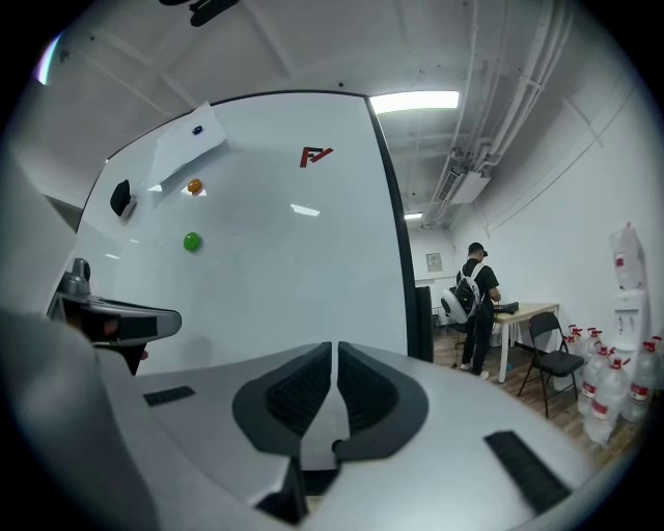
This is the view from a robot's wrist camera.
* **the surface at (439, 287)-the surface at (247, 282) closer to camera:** The surface at (247, 282).
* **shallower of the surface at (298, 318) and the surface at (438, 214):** The surface at (298, 318).
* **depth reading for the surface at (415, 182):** 10.0 ft.
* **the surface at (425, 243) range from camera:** 13.2 ft.
